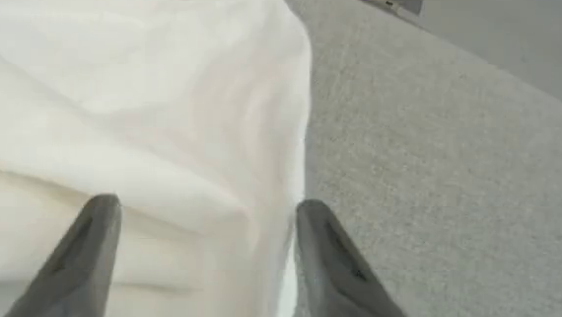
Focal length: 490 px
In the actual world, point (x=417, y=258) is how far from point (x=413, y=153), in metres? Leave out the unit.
0.047
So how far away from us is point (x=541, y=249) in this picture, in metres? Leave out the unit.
0.226
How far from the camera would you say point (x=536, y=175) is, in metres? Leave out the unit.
0.247
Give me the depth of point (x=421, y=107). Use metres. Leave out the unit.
0.237
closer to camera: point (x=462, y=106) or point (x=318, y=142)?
point (x=318, y=142)
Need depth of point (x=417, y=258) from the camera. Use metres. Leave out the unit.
0.200
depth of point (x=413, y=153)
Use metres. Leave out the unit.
0.223
